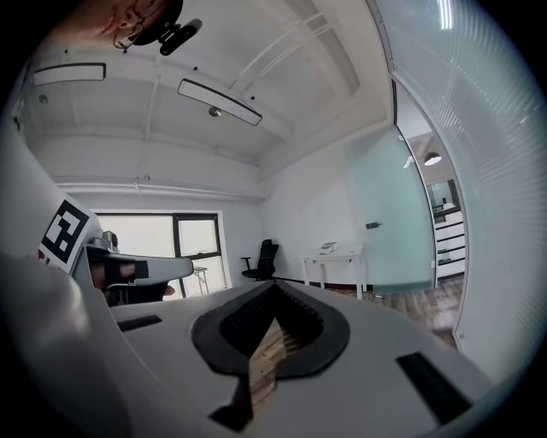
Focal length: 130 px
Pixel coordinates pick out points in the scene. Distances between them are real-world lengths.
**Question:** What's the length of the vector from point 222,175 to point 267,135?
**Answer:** about 1.39 meters

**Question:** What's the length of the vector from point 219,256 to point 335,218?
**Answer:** about 2.47 meters

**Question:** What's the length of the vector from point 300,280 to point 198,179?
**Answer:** about 2.92 meters

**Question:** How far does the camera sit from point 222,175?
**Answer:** about 2.69 meters

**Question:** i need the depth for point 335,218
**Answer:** about 2.01 meters

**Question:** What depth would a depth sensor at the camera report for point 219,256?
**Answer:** about 2.66 meters

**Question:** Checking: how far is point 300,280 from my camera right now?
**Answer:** about 2.50 meters

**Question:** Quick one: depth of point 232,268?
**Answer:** about 2.49 meters

